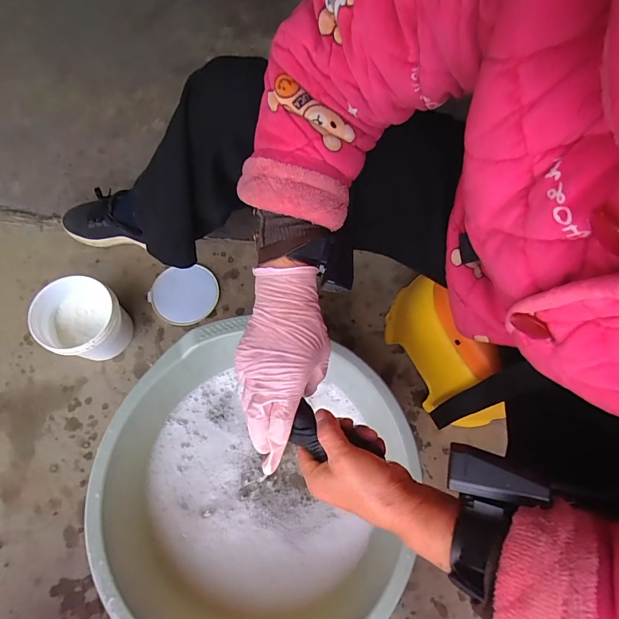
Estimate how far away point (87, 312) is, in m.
0.589
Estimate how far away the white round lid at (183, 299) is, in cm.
74.5
